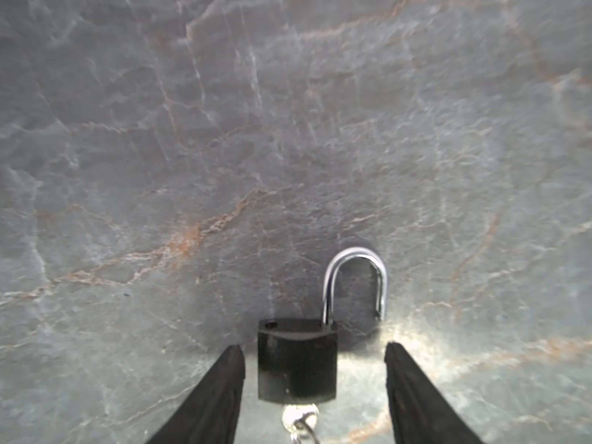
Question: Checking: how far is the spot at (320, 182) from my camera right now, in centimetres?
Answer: Around 9.9 cm.

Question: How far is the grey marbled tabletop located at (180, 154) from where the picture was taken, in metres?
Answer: Around 0.101 m.

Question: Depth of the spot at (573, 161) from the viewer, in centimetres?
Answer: Around 9.1 cm.

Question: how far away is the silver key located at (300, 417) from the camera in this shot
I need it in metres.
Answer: Around 0.113 m.

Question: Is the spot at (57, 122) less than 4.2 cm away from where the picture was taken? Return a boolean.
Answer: False

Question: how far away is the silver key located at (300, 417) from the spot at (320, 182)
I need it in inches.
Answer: Around 3.9 in.

